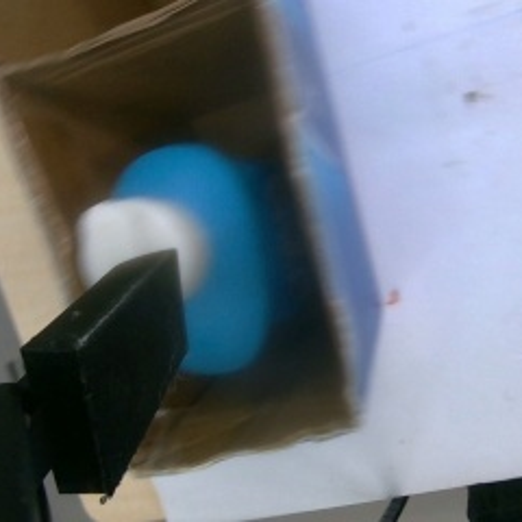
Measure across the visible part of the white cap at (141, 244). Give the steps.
Physical size ≈ 3.6 cm
Edges: (77, 236), (207, 253)
Size in the image = sqrt((207 - 77)^2 + (253 - 236)^2) = 131 px
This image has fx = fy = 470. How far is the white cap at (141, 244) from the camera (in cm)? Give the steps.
Depth = focal length * physical size / size in the image = 470 * 3.6 / 131 = 12.9 cm
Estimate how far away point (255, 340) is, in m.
0.167
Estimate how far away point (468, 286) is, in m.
0.310
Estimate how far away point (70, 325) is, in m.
0.071
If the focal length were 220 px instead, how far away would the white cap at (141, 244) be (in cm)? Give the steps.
Depth = focal length * physical size / size in the image = 220 * 3.6 / 131 = 6.0 cm
